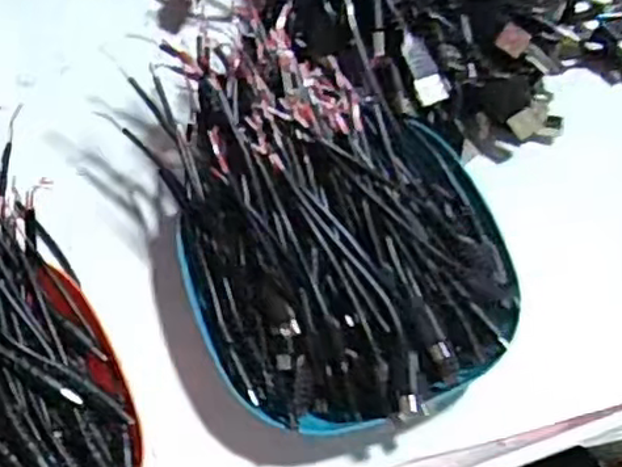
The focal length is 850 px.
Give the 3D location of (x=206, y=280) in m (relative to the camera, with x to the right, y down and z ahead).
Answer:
(-0.046, 0.021, 0.373)

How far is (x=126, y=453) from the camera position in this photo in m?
0.34

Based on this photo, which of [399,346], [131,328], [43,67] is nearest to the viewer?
[399,346]

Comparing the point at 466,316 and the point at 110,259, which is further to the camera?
the point at 110,259

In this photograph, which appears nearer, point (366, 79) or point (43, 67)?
point (366, 79)

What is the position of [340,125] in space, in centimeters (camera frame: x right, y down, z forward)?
(1.2, -4.7, 37.6)

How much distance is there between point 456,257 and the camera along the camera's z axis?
1.233ft

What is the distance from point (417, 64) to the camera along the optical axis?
398mm

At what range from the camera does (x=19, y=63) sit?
1.449 feet

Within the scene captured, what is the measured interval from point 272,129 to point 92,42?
0.14 m

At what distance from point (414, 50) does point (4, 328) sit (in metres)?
0.22

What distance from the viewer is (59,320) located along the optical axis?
360 mm

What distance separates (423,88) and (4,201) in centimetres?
19.5

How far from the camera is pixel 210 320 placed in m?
0.37

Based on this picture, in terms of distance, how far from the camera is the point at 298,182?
14.62 inches

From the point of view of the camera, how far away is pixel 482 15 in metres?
0.41

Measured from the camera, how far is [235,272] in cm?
37.1

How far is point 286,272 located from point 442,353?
0.07m

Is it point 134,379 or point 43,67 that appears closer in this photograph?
point 134,379

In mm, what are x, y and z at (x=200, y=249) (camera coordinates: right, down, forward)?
(-50, 7, 375)

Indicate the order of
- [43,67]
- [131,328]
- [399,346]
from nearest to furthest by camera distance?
[399,346], [131,328], [43,67]

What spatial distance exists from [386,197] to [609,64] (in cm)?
16.0

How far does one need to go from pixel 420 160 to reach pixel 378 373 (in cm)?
10.2
